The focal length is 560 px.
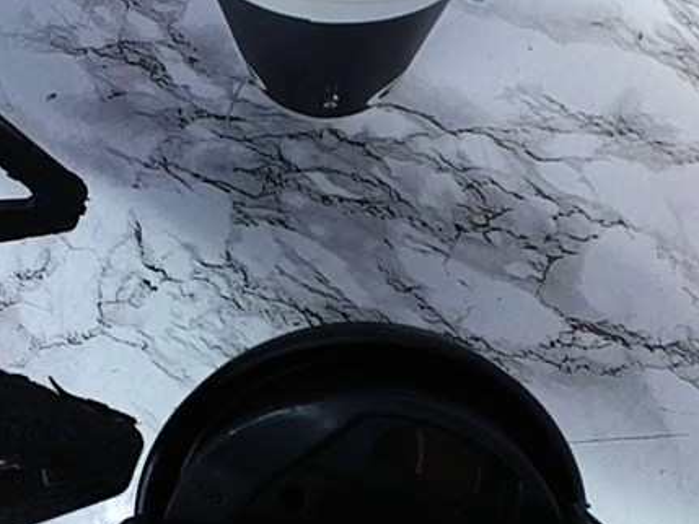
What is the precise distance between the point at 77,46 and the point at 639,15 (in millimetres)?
277

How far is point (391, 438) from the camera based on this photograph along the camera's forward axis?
0.084m

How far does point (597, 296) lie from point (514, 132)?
0.079 m

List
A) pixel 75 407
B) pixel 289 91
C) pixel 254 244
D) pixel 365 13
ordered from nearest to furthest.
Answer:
pixel 75 407 → pixel 365 13 → pixel 289 91 → pixel 254 244

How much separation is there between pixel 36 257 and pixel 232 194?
0.088 metres

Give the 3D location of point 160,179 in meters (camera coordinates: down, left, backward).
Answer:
(-0.033, 0.076, -0.217)

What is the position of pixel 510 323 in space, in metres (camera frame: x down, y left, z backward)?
(0.024, -0.065, -0.218)

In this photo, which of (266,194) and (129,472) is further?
(266,194)

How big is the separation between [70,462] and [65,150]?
0.602ft

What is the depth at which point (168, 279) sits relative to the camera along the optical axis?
212mm

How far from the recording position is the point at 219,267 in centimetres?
21.4

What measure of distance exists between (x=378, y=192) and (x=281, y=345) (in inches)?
5.18

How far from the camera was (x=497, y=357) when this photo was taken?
0.709 ft

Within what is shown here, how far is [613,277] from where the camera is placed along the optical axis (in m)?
0.224

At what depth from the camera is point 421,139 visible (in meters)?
0.227

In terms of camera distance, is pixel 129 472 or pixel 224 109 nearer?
pixel 129 472

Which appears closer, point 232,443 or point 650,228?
point 232,443

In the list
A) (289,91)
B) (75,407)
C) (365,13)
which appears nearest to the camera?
(75,407)

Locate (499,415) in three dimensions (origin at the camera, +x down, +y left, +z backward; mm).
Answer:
(27, -26, -94)

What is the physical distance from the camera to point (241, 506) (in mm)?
84

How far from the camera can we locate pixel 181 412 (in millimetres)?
98

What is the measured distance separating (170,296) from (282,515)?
0.142 metres

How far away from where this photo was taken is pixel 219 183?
8.60 inches
